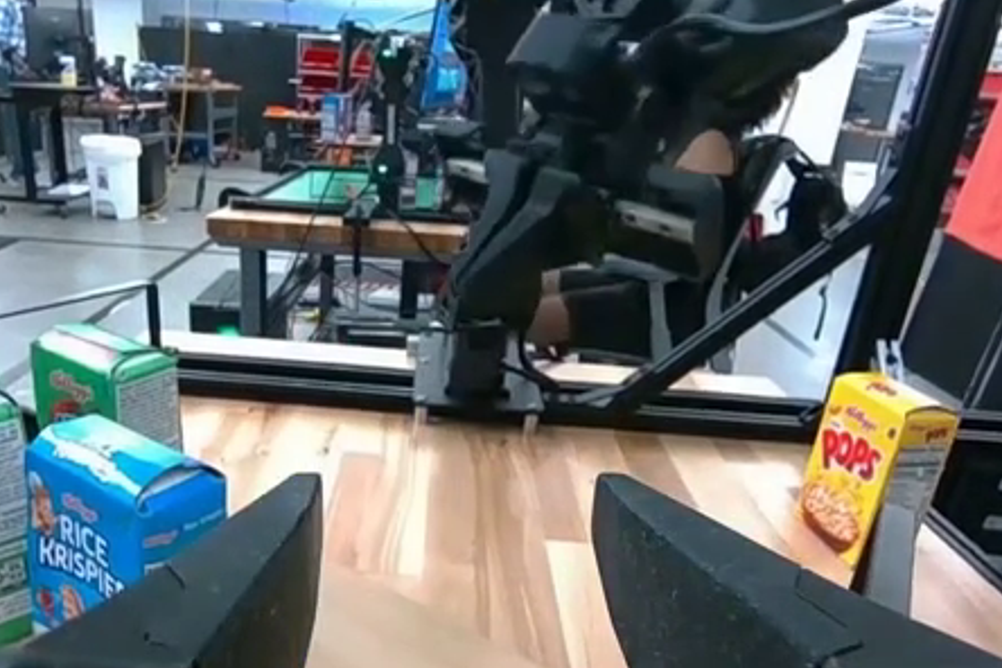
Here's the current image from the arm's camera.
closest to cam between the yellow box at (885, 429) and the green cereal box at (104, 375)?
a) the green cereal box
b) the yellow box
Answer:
a
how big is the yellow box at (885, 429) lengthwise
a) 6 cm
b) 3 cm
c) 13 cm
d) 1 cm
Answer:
c
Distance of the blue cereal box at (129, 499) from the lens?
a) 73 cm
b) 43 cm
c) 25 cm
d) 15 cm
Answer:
c
